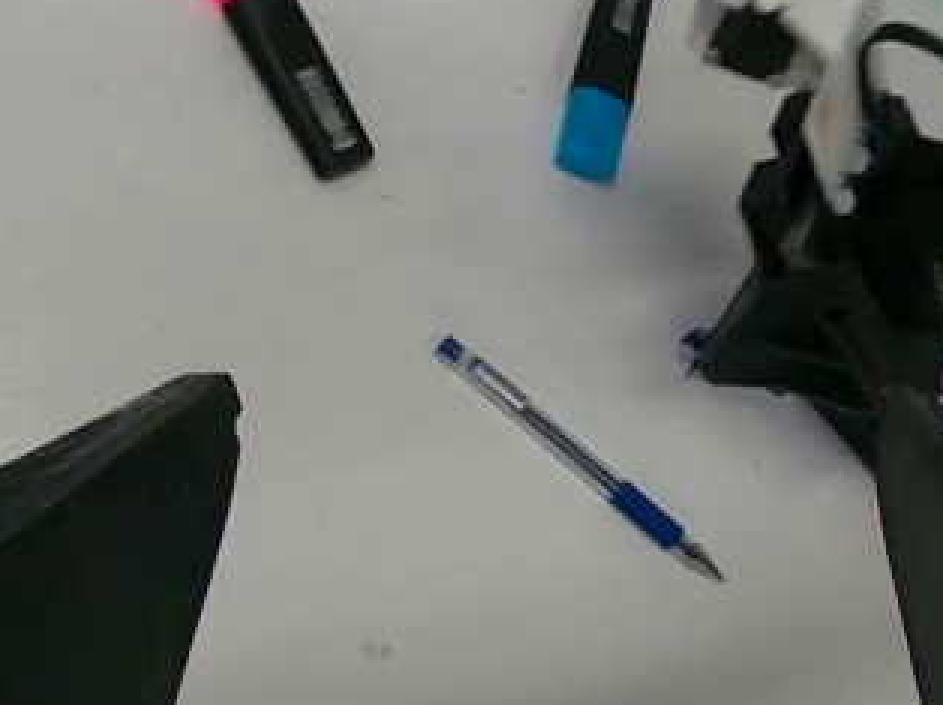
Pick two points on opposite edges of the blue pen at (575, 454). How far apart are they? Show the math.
Real size ≈ 13.6 cm
Opposite edges: (446, 343), (721, 580)
Apparent size = √((721 - 446)² + (580 - 343)²) = 363 px
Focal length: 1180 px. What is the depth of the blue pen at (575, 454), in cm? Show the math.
Depth = focal length · real size / apparent size = 1180 · 13.6 / 363 = 44.2 cm
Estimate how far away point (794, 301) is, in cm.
37.8
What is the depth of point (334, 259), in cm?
42.0
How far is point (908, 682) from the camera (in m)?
0.462
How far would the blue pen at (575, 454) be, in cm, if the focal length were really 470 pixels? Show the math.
Depth = focal length · real size / apparent size = 470 · 13.6 / 363 = 17.6 cm
